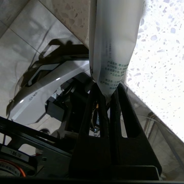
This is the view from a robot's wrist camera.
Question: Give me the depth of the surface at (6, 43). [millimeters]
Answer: Roughly 965 millimeters.

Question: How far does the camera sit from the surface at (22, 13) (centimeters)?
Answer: Close to 89.7 centimeters.

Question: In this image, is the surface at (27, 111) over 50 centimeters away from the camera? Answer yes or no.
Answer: Yes.

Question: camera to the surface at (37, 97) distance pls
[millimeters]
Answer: It's roughly 893 millimeters from the lens.

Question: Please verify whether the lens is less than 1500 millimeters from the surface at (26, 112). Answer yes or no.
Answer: Yes.

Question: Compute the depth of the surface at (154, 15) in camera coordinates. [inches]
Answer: Maybe 5.5 inches.

